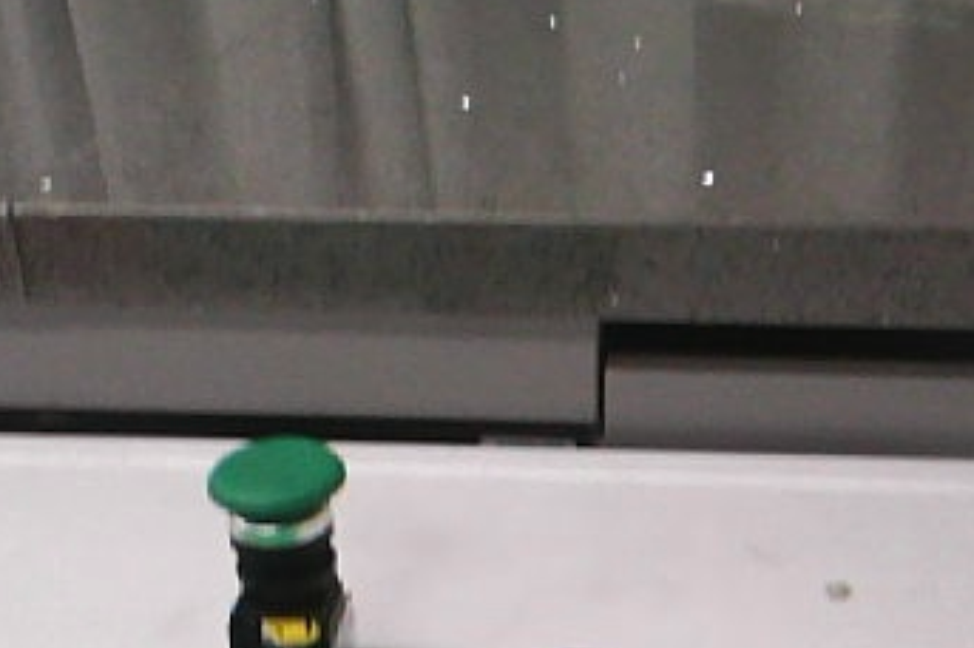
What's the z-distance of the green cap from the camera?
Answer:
approx. 386 millimetres
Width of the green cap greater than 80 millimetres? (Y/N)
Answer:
N
